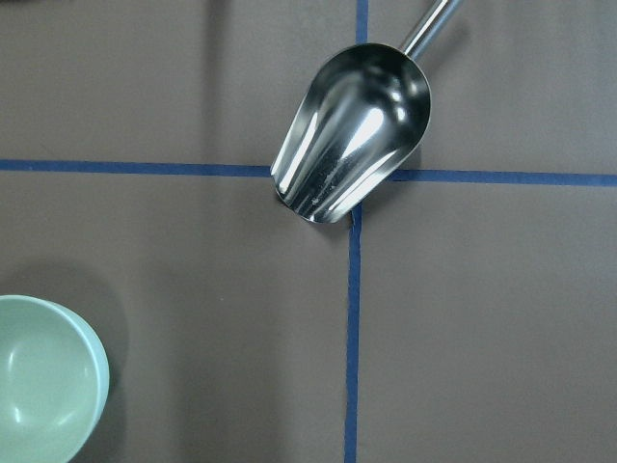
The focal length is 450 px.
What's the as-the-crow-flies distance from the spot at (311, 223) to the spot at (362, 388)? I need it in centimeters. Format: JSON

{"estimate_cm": 14.5}

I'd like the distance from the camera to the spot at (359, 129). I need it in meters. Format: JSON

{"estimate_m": 0.363}

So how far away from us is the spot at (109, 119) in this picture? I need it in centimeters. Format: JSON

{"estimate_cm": 39.5}

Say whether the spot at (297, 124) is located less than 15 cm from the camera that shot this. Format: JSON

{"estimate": false}

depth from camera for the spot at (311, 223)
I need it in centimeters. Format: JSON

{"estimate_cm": 38.2}

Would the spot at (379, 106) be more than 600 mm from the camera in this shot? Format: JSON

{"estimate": false}

